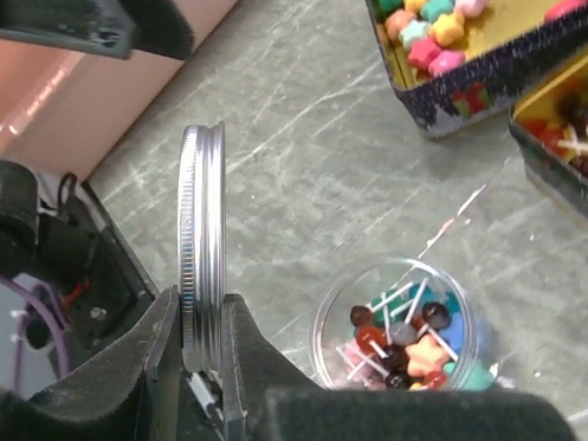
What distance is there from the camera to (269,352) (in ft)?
0.315

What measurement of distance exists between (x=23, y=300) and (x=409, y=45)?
472 mm

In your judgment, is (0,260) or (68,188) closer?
(0,260)

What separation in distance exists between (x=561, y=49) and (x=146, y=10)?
0.738ft

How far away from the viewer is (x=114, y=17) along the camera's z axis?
194 millimetres

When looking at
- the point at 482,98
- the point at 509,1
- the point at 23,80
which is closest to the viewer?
the point at 482,98

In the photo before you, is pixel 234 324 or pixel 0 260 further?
pixel 0 260

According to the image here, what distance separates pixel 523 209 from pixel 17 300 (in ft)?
1.696

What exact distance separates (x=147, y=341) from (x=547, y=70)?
301 millimetres

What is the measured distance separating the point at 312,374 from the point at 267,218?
132mm

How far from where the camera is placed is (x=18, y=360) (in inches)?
19.52

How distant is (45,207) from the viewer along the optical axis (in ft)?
1.864

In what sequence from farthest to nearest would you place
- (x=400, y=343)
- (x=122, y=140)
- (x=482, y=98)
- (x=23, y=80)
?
(x=122, y=140)
(x=23, y=80)
(x=482, y=98)
(x=400, y=343)

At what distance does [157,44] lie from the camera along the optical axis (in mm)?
242

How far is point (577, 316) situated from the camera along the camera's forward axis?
27.5cm

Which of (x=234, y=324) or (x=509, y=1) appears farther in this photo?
(x=509, y=1)

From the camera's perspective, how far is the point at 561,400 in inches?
10.32

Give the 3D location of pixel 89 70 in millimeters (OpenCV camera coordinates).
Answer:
(-206, -152, 498)

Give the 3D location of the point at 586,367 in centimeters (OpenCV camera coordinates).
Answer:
(13.9, 7.1, 26.3)

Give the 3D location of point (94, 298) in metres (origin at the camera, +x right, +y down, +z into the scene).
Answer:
(-0.191, 0.074, 0.467)

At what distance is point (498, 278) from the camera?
0.302 metres

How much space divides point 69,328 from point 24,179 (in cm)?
15.1

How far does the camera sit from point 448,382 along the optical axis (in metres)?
0.273
